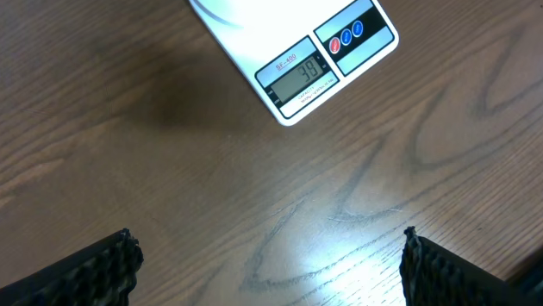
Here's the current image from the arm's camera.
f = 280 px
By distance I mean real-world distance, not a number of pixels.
Point (371, 290) and point (102, 181) are 295 mm apart.
The distance of point (308, 99) from point (371, 286) is about 200 mm.
Relative to the camera, point (371, 286) sits at a depth of 284 mm.
